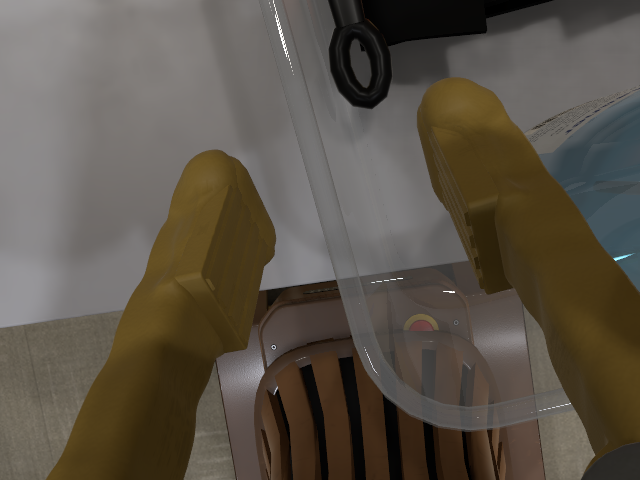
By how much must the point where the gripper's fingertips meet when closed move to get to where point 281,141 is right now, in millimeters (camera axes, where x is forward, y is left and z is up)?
(93, 20, 23)

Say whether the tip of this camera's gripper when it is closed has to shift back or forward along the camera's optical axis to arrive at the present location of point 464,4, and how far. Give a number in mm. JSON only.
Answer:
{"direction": "forward", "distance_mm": 52}

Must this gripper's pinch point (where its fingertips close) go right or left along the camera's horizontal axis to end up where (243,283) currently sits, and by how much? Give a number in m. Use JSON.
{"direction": "left", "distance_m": 0.020}

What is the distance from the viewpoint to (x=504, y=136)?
10.8 cm

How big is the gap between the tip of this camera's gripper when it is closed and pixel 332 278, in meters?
0.10

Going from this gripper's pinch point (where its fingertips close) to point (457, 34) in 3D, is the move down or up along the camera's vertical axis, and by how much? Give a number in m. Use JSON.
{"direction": "up", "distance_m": 0.051}

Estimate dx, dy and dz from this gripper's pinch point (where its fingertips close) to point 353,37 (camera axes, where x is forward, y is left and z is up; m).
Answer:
(0.059, -0.006, 0.052)

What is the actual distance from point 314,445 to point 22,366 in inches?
25.35

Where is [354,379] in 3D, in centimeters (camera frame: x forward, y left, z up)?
(76.9, -4.5, -18.2)

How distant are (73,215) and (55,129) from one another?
0.114 ft

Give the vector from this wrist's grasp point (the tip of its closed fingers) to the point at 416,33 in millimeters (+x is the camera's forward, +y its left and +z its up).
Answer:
(56, -27, 52)

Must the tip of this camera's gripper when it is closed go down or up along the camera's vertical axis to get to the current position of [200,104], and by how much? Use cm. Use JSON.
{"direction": "up", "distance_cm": 3.8}

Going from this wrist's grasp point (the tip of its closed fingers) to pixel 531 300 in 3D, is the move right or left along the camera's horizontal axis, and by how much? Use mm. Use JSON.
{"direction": "right", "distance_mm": 28}

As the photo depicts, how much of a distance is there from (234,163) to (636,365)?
89 millimetres

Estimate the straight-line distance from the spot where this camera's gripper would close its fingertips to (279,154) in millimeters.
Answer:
98

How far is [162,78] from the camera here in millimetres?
229

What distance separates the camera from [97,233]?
0.24 m

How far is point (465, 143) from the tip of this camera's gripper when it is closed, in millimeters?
35

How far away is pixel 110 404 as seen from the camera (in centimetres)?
8.8

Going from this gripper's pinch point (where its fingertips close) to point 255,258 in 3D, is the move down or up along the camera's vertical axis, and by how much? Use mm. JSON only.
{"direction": "down", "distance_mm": 19}
